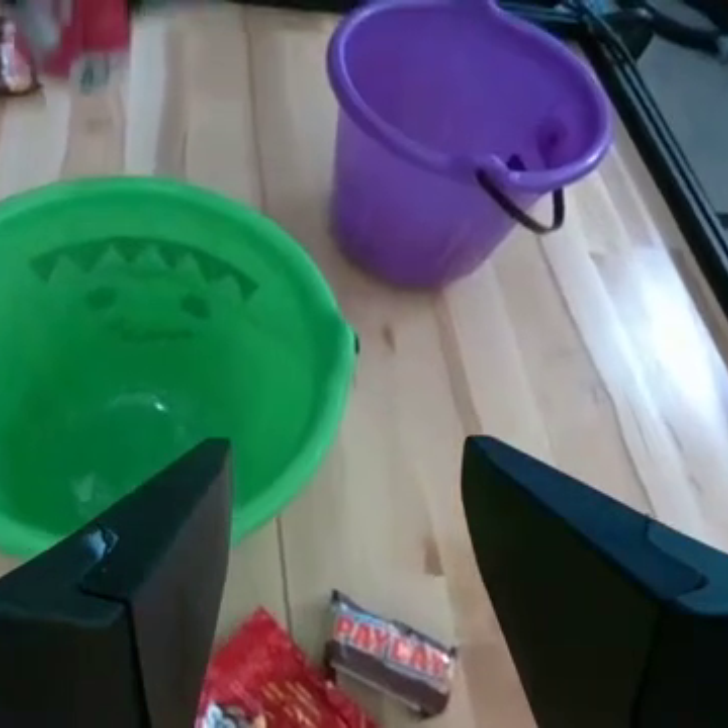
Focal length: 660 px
You're trying to reach the brown PayDay bar seen at (383, 654). Move left or right? right
In the camera's picture, would you move the gripper up or down to point at the brown PayDay bar seen at (383, 654)? down
For alignment with the green basket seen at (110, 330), what lateral step should the arm take? Answer in millimetres. left by 112
how far do I still have to push forward to be even with the brown PayDay bar seen at (383, 654)
Answer in millimetres. Just the number. 144
Report the distance the green basket lies ahead of the fingertips along the gripper's heading. Answer in millimetres. Just the number. 231
